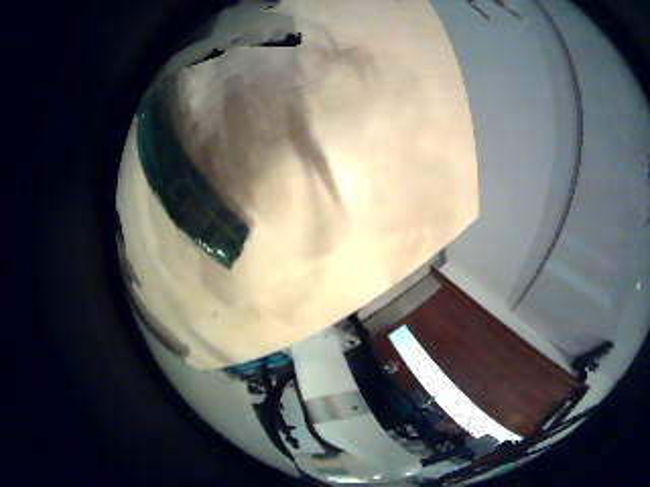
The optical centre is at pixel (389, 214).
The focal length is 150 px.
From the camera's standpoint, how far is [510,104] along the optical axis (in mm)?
364

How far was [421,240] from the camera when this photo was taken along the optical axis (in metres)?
0.192

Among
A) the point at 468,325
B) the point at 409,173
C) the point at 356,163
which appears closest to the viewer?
the point at 356,163

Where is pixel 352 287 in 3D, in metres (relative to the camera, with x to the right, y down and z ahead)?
(-0.044, 0.084, 0.163)

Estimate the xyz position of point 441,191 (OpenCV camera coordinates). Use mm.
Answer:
(63, -28, 180)

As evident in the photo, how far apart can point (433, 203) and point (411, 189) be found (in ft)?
0.134

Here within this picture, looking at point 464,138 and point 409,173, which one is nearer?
point 409,173

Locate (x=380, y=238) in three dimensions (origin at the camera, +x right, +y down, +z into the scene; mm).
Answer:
(-10, 25, 158)

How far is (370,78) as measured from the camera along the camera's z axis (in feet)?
0.316

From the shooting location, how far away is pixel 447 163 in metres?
0.169

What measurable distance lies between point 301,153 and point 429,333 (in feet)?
4.910

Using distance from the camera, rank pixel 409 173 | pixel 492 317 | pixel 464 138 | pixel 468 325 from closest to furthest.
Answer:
pixel 409 173
pixel 464 138
pixel 492 317
pixel 468 325

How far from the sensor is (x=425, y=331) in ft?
3.588

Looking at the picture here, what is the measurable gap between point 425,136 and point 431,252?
0.155 metres

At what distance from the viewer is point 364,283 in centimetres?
17.0

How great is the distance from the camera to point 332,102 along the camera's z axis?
92 millimetres

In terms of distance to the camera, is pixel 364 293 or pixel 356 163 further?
pixel 364 293

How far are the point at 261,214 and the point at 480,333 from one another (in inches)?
58.53

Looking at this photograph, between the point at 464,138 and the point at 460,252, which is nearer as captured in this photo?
the point at 464,138

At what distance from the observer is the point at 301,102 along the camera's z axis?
8.2 centimetres

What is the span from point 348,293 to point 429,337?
1348mm

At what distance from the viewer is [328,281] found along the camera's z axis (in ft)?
0.472

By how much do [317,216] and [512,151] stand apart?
68.7cm
